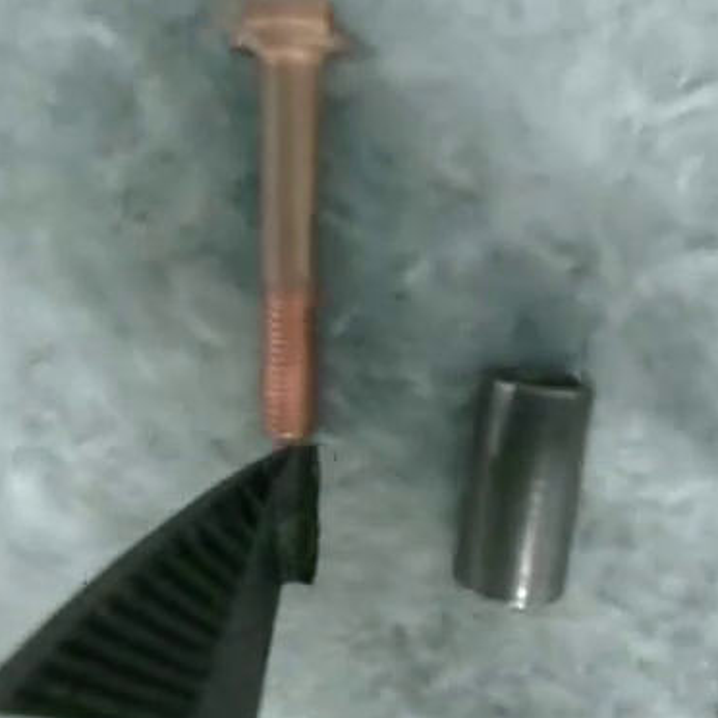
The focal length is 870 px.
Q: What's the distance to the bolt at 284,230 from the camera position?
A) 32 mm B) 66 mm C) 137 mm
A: C
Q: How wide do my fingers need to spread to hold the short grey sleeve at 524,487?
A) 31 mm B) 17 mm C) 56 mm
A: B
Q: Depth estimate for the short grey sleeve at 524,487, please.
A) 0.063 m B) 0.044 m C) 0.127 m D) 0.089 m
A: C
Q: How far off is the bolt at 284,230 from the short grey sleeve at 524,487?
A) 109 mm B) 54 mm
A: B
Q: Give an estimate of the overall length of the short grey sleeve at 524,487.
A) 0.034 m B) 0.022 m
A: A
